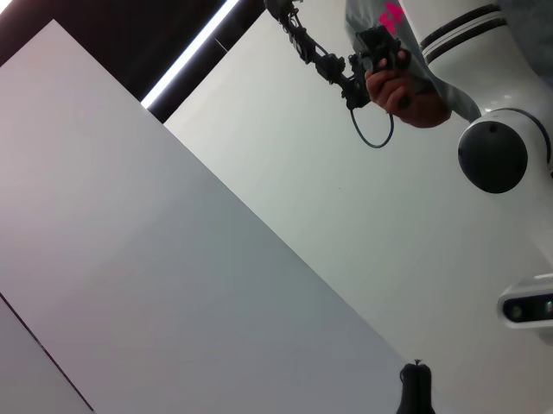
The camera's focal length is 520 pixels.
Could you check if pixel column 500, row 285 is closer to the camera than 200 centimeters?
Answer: Yes
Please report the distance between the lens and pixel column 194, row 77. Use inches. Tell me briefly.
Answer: The z-distance from the camera to pixel column 194, row 77 is 122 inches.
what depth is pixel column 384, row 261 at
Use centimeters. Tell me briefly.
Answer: Pixel column 384, row 261 has a depth from the camera of 164 centimeters.
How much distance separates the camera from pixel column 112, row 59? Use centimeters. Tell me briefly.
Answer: Pixel column 112, row 59 has a depth from the camera of 273 centimeters.
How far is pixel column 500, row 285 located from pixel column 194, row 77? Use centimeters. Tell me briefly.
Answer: The estimated distance from pixel column 194, row 77 to pixel column 500, row 285 is 217 centimeters.
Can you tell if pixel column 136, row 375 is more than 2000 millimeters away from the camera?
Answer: No
